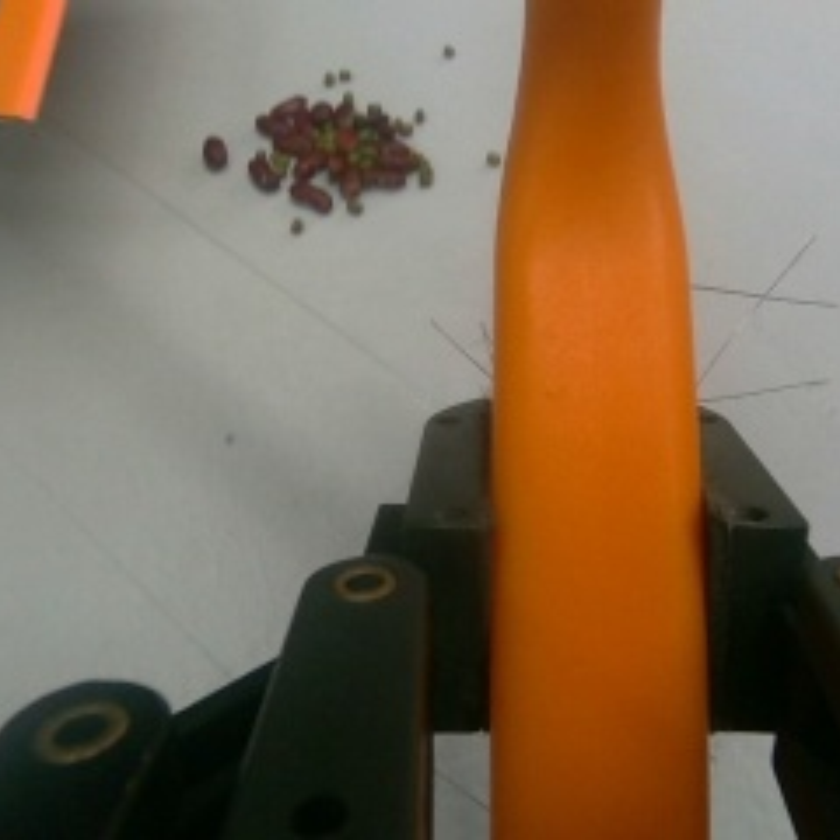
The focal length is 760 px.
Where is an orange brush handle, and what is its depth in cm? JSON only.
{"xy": [600, 705], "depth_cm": 7.5}
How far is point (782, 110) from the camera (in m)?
0.28
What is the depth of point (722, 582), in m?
0.08
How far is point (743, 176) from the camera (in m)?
0.27
